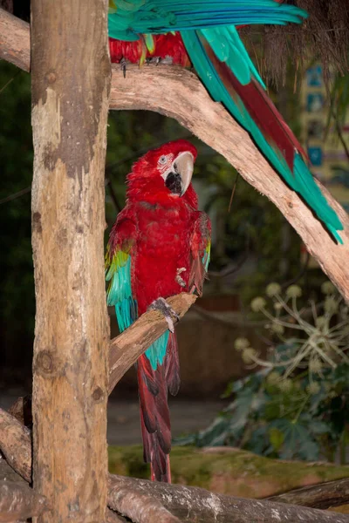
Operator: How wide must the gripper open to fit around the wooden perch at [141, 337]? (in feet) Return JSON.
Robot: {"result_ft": 0.2}
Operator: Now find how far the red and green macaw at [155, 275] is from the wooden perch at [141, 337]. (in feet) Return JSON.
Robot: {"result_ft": 0.9}
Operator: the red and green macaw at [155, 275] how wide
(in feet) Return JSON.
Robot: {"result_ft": 0.8}
